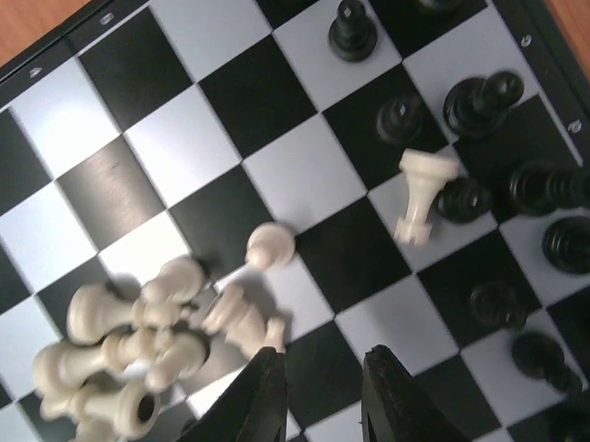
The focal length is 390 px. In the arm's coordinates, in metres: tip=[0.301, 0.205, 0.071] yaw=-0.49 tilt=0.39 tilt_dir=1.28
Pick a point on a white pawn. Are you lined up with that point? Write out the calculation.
White pawn: pixel (271, 243)
Where the gripper would land: (333, 317)
Error right in the picture ≈ -0.018 m
Error up in the picture ≈ 0.028 m
Picture right, in the arm's axes = (cos(yaw), sin(yaw)) = (cos(-0.49), sin(-0.49)) = (0.882, -0.471)
Picture up, in the arm's axes = (-sin(yaw), cos(yaw)) = (0.471, 0.882)
Move = error right × picture right + error up × picture up = -0.018 × (0.882, -0.471) + 0.028 × (0.471, 0.882) = (-0.003, 0.033) m
New position = tip + move = (0.301, 0.205) + (-0.003, 0.033) = (0.298, 0.238) m
Length of the move = √((-0.003)² + 0.033²) = 0.033 m
Lined up (within 0.02 m)? 0.033 ≥ 0.02, so no
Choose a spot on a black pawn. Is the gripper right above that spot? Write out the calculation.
Black pawn: pixel (352, 30)
Where the gripper would land: (333, 317)
Error right in the picture ≈ 0.006 m
Error up in the picture ≈ 0.091 m
Picture right, in the arm's axes = (cos(yaw), sin(yaw)) = (cos(-0.49), sin(-0.49)) = (0.882, -0.471)
Picture up, in the arm's axes = (-sin(yaw), cos(yaw)) = (0.471, 0.882)
Move = error right × picture right + error up × picture up = 0.006 × (0.882, -0.471) + 0.091 × (0.471, 0.882) = (0.048, 0.077) m
New position = tip + move = (0.301, 0.205) + (0.048, 0.077) = (0.349, 0.282) m
Length of the move = √(0.048² + 0.077²) = 0.091 m
Lined up (within 0.02 m)? 0.091 ≥ 0.02, so no
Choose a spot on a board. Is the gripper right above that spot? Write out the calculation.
Board: pixel (175, 119)
Where the gripper would land: (333, 317)
Error right in the picture ≈ -0.056 m
Error up in the picture ≈ 0.069 m
Picture right, in the arm's axes = (cos(yaw), sin(yaw)) = (cos(-0.49), sin(-0.49)) = (0.882, -0.471)
Picture up, in the arm's axes = (-sin(yaw), cos(yaw)) = (0.471, 0.882)
Move = error right × picture right + error up × picture up = -0.056 × (0.882, -0.471) + 0.069 × (0.471, 0.882) = (-0.017, 0.087) m
New position = tip + move = (0.301, 0.205) + (-0.017, 0.087) = (0.284, 0.292) m
Length of the move = √((-0.017)² + 0.087²) = 0.089 m
Lined up (within 0.02 m)? 0.089 ≥ 0.02, so no
